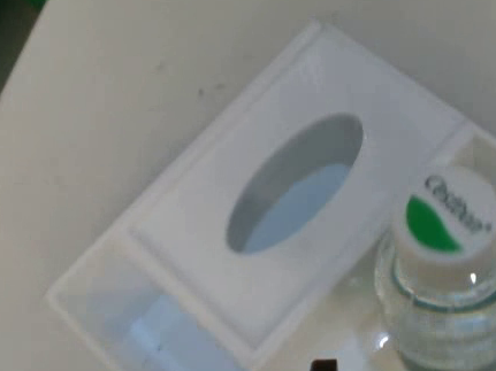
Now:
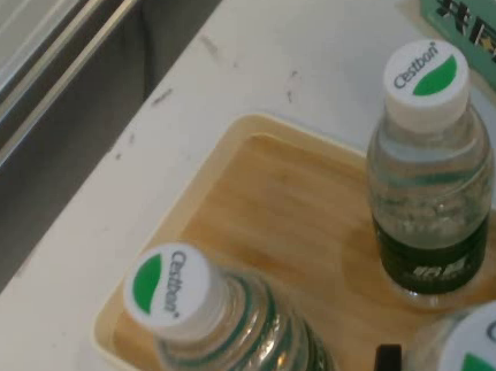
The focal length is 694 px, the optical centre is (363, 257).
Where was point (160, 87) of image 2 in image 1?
out of view
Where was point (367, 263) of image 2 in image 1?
out of view
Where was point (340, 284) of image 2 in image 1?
out of view
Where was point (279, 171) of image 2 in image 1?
out of view
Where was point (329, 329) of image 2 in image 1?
out of view
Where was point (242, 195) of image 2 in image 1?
out of view
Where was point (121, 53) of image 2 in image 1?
out of view
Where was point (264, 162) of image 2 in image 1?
out of view
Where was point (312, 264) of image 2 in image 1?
out of view
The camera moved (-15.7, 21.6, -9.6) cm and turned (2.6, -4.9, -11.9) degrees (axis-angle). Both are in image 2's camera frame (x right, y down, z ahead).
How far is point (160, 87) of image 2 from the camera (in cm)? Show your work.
Same point in image 1: out of view, so can't triangulate
Depth by eye ≈ 52.9 cm
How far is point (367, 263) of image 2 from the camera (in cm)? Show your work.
Same point in image 1: out of view, so can't triangulate
Depth by eye ≈ 44.0 cm
